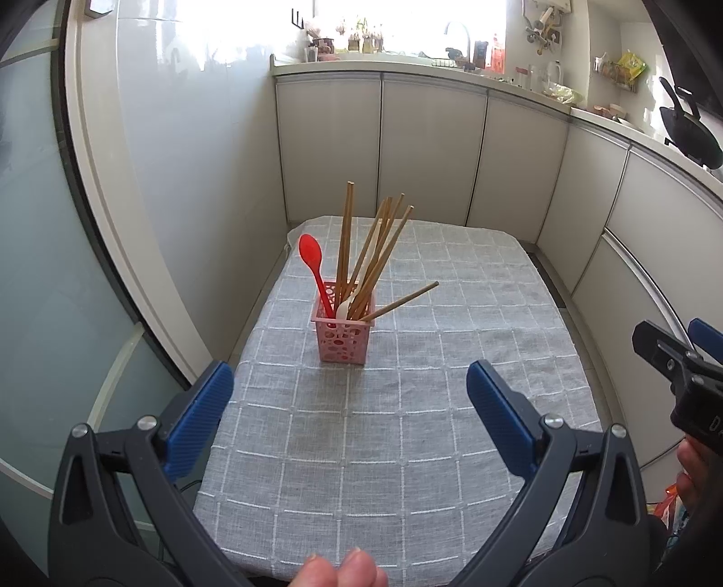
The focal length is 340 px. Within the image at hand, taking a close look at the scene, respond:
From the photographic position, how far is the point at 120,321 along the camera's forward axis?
0.832 ft

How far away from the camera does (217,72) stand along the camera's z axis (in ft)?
1.59

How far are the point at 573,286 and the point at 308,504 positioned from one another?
112.4 cm

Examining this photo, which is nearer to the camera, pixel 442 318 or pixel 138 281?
pixel 138 281

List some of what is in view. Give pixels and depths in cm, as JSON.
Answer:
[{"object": "red spoon", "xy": [311, 255], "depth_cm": 34.2}, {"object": "white utensil", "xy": [344, 309], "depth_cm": 36.5}, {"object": "table", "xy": [452, 407], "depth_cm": 34.3}]

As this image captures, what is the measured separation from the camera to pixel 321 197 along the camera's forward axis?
1106 mm

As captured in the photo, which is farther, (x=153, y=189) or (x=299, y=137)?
(x=299, y=137)

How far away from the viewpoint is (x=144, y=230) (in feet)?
0.91

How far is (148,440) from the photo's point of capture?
0.05 m

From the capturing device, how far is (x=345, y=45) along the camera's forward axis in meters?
1.07

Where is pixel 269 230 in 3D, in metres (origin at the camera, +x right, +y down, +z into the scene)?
(-0.292, -0.204, 1.013)

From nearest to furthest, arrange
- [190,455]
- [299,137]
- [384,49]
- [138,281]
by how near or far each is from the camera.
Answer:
[190,455] < [138,281] < [299,137] < [384,49]

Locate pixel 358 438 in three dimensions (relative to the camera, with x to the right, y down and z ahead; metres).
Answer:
(0.013, 0.192, 0.314)

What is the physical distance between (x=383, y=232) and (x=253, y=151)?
2.134 feet

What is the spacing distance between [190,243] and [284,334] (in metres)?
0.33

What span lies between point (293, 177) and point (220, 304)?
61.0cm

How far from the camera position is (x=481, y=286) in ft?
1.76

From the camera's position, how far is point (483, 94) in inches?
29.60
